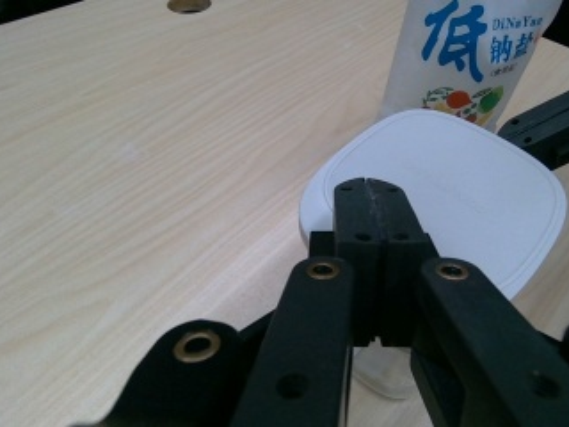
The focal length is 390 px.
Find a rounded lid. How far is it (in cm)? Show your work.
Pixel: (461, 189)
Opposite edges: (324, 165), (562, 228)
Size in pixels = √((562 - 324)² + (228 - 165)²) = 246 px
Actual size ≈ 7.1 cm
Distance from the camera = focal length × actual size / size in pixels = 390 × 7.1 / 246 = 11.3 cm
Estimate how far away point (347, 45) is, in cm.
40.7
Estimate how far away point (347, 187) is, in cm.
11.3
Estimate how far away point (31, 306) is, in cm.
21.0
